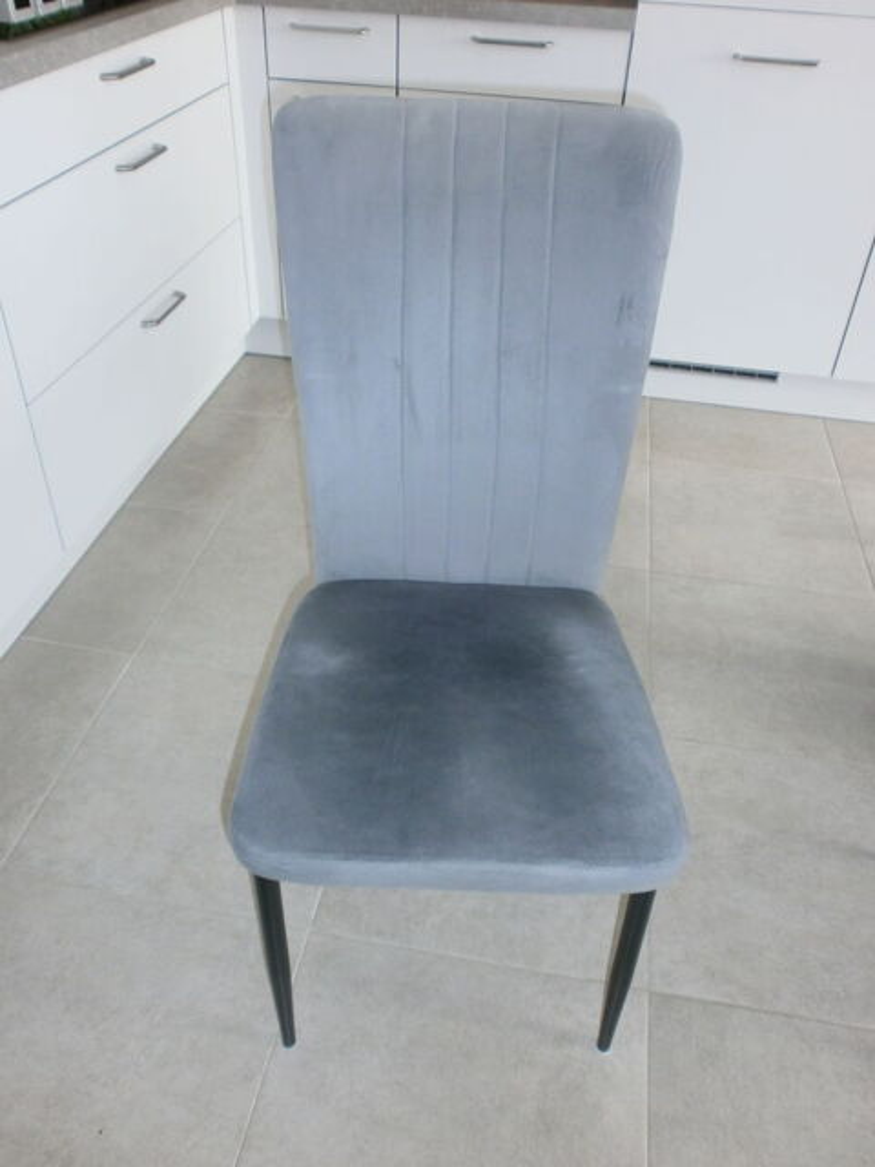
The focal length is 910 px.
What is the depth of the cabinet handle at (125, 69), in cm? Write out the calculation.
Edges: (100, 80), (155, 60)
Real span: about 10.1 cm
Span in pixels = sqrt((155 - 100)^2 + (80 - 60)^2) = 59 px
Distance from the camera = focal length * real span / span in pixels = 910 * 10.1 / 59 = 155.8 cm
